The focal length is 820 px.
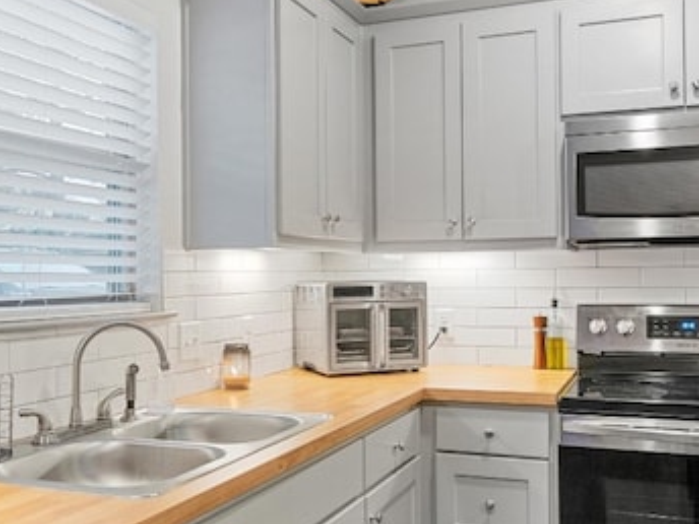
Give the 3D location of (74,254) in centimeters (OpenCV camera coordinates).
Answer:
(-74, -2, 220)

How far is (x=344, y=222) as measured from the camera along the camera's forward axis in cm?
306

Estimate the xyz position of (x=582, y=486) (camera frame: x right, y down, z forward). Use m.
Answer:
(0.73, 0.71, 2.55)

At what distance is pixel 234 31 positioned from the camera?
2581 mm

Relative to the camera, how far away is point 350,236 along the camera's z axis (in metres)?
3.13

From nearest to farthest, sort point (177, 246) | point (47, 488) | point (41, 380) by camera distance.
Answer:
1. point (47, 488)
2. point (41, 380)
3. point (177, 246)

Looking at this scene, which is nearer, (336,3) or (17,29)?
(17,29)

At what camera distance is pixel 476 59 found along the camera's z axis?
3.13 metres

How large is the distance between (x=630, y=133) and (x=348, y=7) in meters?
1.15

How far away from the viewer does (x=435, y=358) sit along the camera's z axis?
345 centimetres

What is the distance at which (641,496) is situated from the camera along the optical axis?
2.49 meters

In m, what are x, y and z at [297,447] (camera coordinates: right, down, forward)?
(-0.11, 0.41, 1.80)

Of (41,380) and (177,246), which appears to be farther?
(177,246)

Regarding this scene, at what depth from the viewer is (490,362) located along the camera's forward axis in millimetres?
3380

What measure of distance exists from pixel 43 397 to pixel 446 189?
1.74 m

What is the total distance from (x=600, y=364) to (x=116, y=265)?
1785 mm

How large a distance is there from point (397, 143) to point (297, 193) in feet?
2.27

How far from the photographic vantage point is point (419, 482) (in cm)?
270

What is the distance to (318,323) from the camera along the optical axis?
3.07 m

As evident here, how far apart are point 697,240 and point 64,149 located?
6.73 ft

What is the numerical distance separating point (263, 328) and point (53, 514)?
68.4 inches

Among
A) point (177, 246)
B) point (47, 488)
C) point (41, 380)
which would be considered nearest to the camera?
point (47, 488)

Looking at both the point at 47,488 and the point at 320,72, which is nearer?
the point at 47,488
